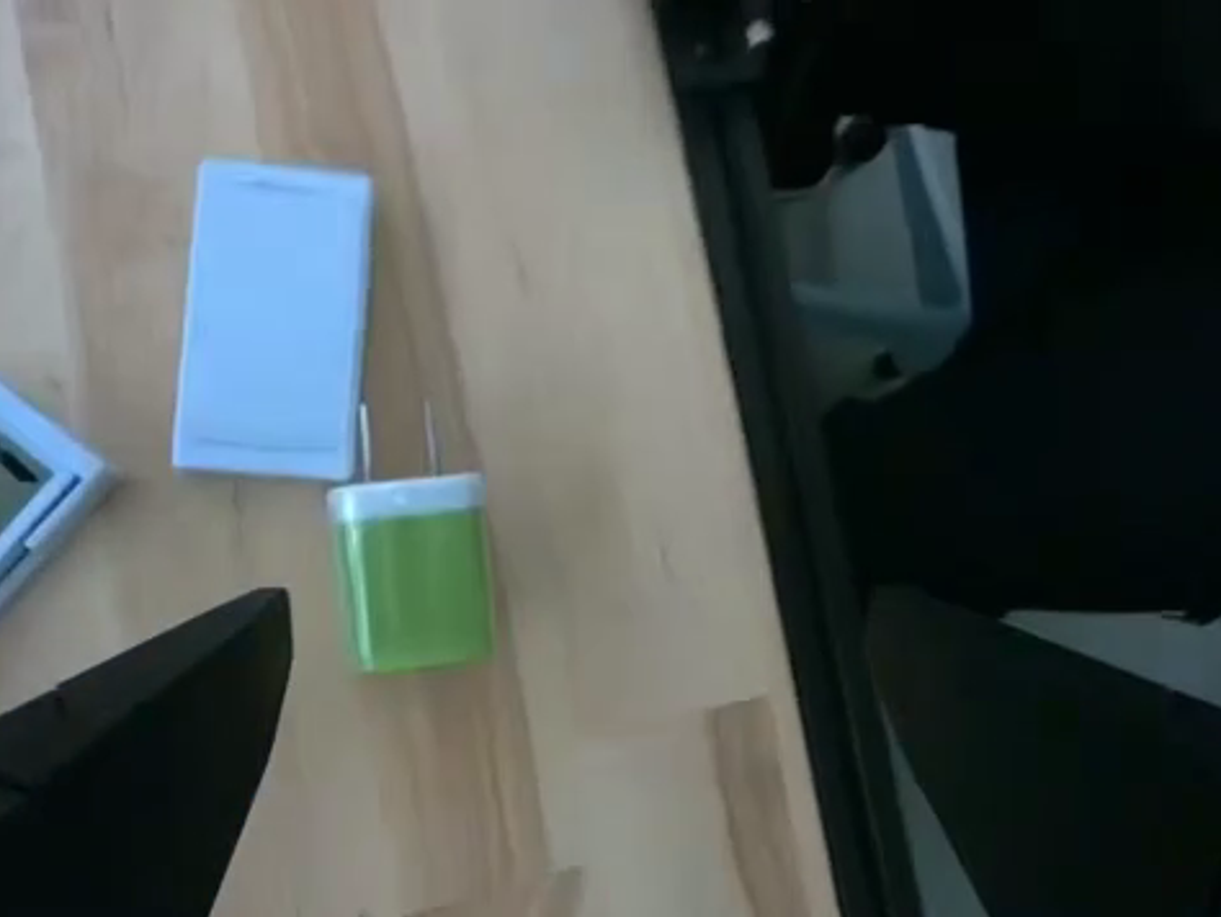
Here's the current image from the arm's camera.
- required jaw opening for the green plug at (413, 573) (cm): 3
